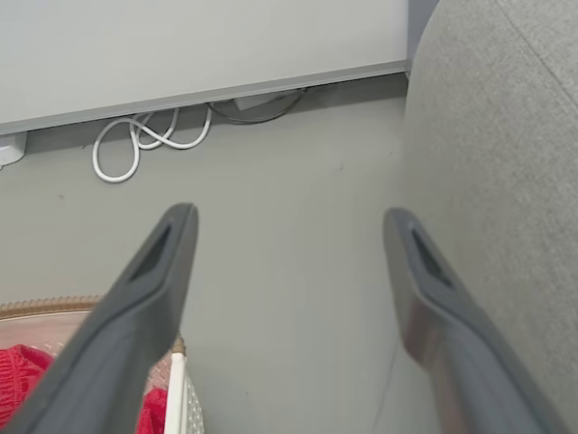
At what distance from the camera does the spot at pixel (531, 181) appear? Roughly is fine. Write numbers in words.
Twenty-one centimetres
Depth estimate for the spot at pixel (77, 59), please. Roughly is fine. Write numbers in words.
Sixty-seven centimetres
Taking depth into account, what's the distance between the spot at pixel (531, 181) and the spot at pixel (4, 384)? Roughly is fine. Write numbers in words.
Thirty-five centimetres
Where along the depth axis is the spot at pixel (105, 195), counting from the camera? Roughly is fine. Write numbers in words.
Seventy-two centimetres
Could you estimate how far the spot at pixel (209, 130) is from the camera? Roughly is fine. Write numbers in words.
Seventy-nine centimetres
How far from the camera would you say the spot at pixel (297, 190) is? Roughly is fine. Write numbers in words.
Sixty-seven centimetres
